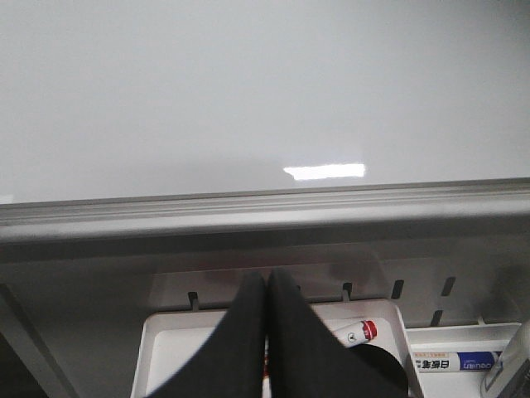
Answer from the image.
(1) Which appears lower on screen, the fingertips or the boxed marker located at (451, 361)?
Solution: The boxed marker located at (451, 361)
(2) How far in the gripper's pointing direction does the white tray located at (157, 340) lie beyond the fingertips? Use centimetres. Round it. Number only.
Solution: 16
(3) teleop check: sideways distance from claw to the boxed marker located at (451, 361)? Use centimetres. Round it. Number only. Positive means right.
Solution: 15
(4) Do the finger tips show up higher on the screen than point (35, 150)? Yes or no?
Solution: No
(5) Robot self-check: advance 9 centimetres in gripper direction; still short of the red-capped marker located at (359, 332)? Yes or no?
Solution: Yes
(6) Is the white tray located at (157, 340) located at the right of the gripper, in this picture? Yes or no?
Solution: No
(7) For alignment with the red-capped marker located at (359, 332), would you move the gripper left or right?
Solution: right
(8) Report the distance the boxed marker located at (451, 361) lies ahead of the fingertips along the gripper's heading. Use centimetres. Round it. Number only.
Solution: 16
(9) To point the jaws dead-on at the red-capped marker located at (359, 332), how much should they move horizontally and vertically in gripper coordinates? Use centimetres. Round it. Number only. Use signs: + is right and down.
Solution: 7, 14
